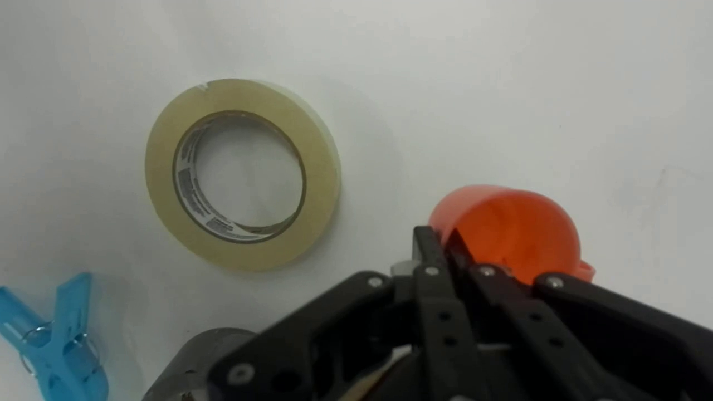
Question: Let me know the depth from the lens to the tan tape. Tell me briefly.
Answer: The tan tape sits about 24.5cm away.

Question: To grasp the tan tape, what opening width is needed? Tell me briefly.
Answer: Just about 12.0cm.

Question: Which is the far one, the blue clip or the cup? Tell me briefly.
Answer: Probably the blue clip.

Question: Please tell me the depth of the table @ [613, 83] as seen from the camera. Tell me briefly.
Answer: Around 23.9cm.

